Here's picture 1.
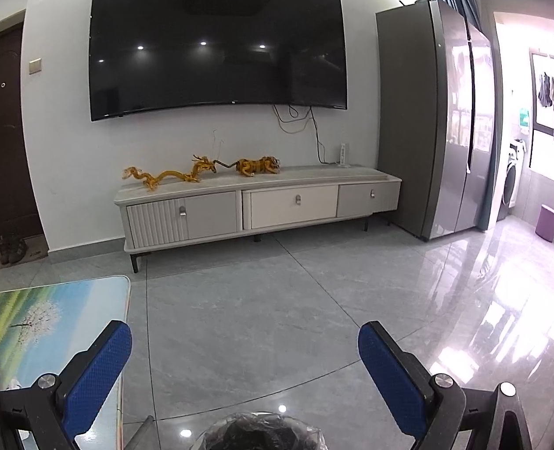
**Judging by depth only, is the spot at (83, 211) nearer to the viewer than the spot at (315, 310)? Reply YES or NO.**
NO

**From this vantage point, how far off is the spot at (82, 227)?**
Roughly 1.33 m

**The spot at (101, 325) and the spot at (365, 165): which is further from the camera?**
The spot at (365, 165)

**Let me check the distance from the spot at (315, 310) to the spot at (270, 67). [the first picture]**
Roughly 1.33 m

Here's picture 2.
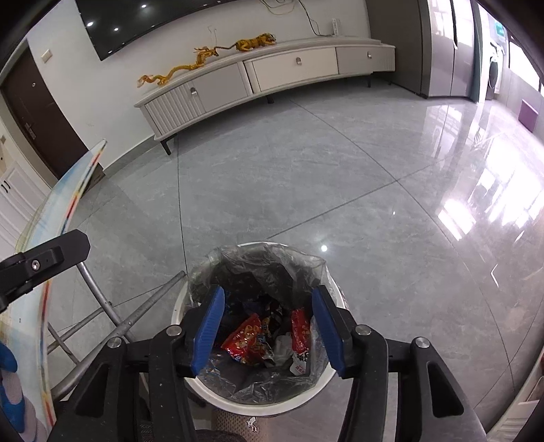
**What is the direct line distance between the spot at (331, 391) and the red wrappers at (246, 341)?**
Roughly 0.27 m

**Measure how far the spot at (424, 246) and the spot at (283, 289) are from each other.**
Roughly 0.48 m

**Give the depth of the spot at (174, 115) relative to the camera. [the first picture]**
Roughly 1.34 m

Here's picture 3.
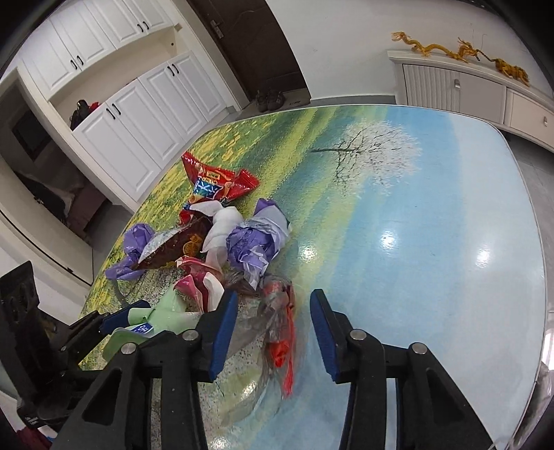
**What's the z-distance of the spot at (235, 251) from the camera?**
Roughly 0.14 m

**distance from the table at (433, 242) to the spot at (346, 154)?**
Roughly 0.13 m

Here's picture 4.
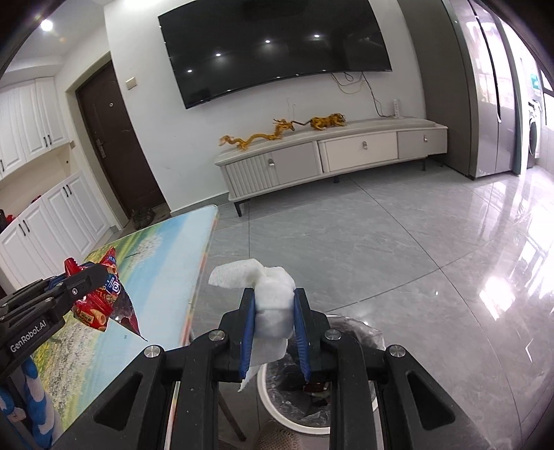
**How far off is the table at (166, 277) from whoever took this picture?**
Roughly 0.34 m

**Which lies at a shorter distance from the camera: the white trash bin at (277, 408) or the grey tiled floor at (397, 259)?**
The white trash bin

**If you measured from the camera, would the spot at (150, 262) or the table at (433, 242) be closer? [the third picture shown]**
The table at (433, 242)

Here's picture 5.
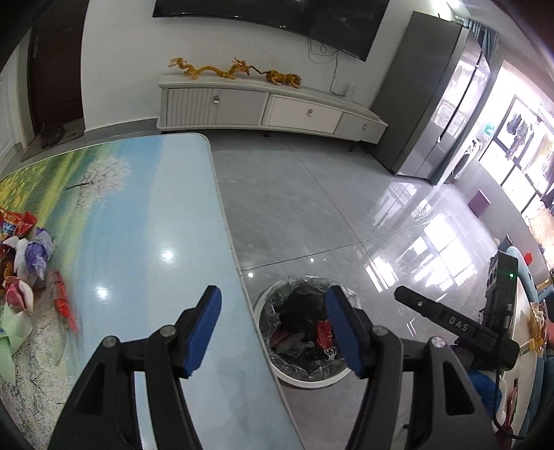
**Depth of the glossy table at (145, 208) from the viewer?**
Roughly 0.23 m

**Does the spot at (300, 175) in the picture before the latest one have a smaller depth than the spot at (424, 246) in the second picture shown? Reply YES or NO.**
NO

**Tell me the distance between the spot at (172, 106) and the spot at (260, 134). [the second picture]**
Roughly 0.53 m

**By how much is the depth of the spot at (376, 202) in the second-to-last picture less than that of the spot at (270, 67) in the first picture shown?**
0.23 m

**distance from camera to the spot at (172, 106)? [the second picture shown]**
Roughly 0.95 m

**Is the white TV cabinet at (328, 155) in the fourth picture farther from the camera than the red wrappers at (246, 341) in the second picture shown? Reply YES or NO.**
YES

